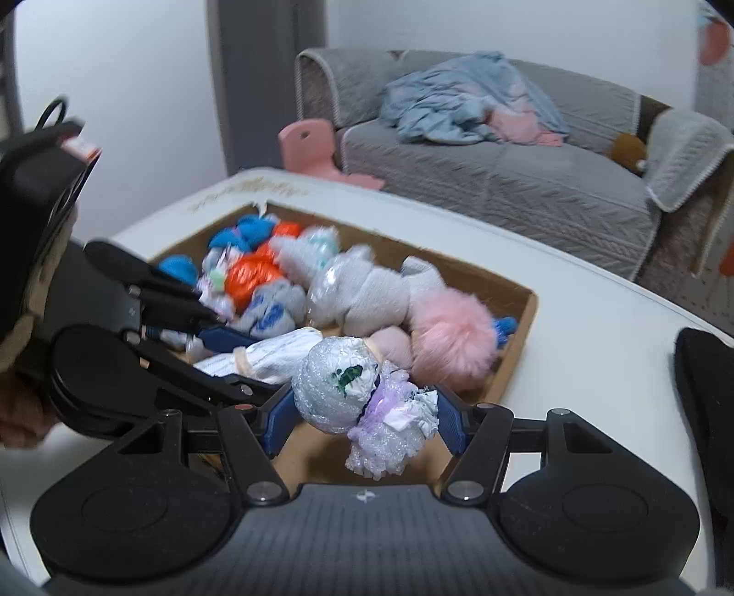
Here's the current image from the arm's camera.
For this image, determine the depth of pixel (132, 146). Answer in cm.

Close to 98.3 centimetres.

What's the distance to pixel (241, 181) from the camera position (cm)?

Maybe 57.5 centimetres.

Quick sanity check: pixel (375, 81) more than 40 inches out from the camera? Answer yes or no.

Yes.

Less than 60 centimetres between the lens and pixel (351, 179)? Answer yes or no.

No.

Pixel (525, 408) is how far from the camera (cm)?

I'd estimate 21.5 centimetres.

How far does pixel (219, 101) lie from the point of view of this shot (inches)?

Around 47.8 inches.

